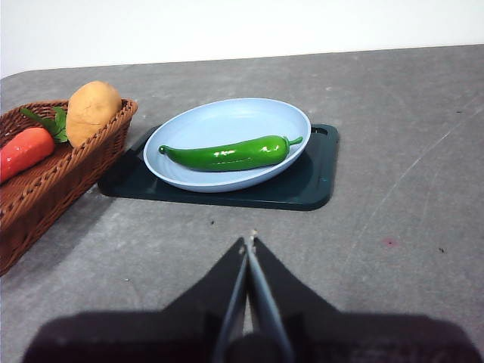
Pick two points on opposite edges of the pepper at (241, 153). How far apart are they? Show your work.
Real size: about 13.3 cm
Edges: (172, 160), (288, 149)
Size in pixels = sqrt((288 - 172)^2 + (160 - 149)^2) = 117 px
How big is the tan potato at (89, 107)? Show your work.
Real size: about 7.5 cm
Edges: (66, 128), (114, 87)
Size in pixels = sqrt((114 - 66)^2 + (128 - 87)^2) = 63 px
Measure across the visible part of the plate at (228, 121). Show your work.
Real size: about 18.9 cm
Edges: (144, 162), (310, 128)
Size in pixels = sqrt((310 - 144)^2 + (162 - 128)^2) = 169 px
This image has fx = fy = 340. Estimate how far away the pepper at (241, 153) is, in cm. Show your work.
Distance from the camera = focal length * real size / size in pixels = 340 * 13.3 / 117 = 38.6 cm
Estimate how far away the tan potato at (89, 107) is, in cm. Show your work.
Distance from the camera = focal length * real size / size in pixels = 340 * 7.5 / 63 = 40.5 cm
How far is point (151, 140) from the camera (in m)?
0.421
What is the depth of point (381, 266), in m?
0.262
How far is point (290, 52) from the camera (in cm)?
71.5
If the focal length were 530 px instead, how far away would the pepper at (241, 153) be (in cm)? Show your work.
Distance from the camera = focal length * real size / size in pixels = 530 * 13.3 / 117 = 60.2 cm
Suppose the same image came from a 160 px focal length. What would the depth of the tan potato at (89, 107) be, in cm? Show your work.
Distance from the camera = focal length * real size / size in pixels = 160 * 7.5 / 63 = 19.0 cm
